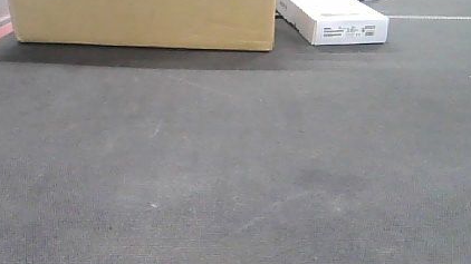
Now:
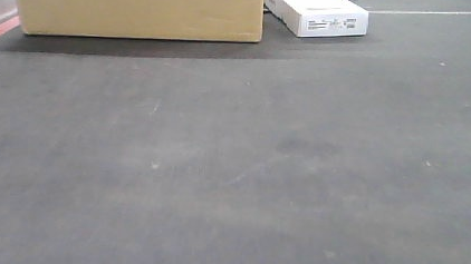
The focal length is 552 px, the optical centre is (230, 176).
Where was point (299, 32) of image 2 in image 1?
[314, 40]
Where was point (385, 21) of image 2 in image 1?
[404, 27]
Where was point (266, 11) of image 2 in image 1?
[277, 16]
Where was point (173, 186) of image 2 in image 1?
[175, 233]
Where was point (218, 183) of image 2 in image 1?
[228, 228]
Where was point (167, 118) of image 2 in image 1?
[170, 143]
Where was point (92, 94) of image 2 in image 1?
[86, 112]
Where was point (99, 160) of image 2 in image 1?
[90, 198]
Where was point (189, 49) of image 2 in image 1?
[194, 59]
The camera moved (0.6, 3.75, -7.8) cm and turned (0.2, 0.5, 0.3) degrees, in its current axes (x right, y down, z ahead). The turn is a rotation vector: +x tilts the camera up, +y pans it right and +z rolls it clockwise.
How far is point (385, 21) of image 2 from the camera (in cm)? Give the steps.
Same point in image 1: (404, 27)
Lens distortion: small
With the camera's turn undone = (404, 27) rotated by (-0.2, -0.5, -0.3) degrees = (398, 29)
Parallax in x = 398 − 385 = 13 px
Pixels from centre = 398 − 230 = 168 px
Depth = (focal length × move right − pixels from centre × move ahead) / parallax = (552 × 0.6 − 168 × (-7.8)) / 13 = (331.2 − (-1310.4)) / 13 = 1641.6 / 13 = 126.3 cm
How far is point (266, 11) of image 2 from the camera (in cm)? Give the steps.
Same point in image 1: (277, 16)
Lens distortion: small
With the camera's turn undone = (277, 16) rotated by (-0.2, -0.5, -0.3) degrees = (271, 18)
Parallax in y = 18 − 11 = 7 px, too small to triangulate
Depth ≈ 133.3 cm
